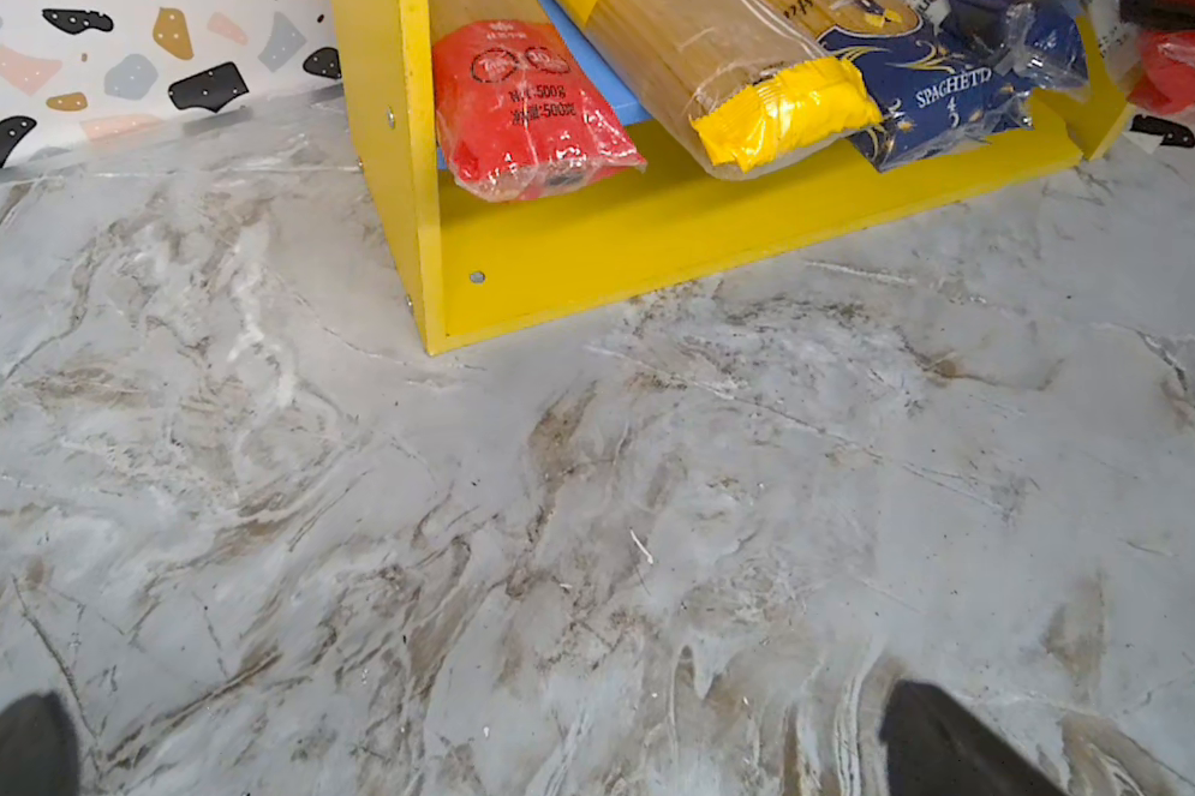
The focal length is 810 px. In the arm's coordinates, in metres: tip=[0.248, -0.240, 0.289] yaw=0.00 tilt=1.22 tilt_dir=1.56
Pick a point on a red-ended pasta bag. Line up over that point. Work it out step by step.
Red-ended pasta bag: at (527, 129)
Going straight down, the gripper lands: below the picture
Gap right in the picture ~ 0.023 m
Gap up in the picture ~ 0.237 m
Picture right, in the arm's axes = (cos(yaw), sin(yaw)) = (cos(0.00), sin(0.00)) = (1.000, 0.000)
Picture up, in the arm's axes = (-sin(yaw), cos(yaw)) = (0.000, 1.000)
Move = gap right * picture right + gap up * picture up = 0.023 * (1.000, 0.000) + 0.237 * (0.000, 1.000) = (0.023, 0.237) m
New position = tip + move = (0.248, -0.240) + (0.023, 0.237) = (0.271, -0.003) m
Length of the move = sqrt(0.023**2 + 0.237**2) = 0.238 m
Already lined up (within 0.02 m)? 0.238 >= 0.02, so no
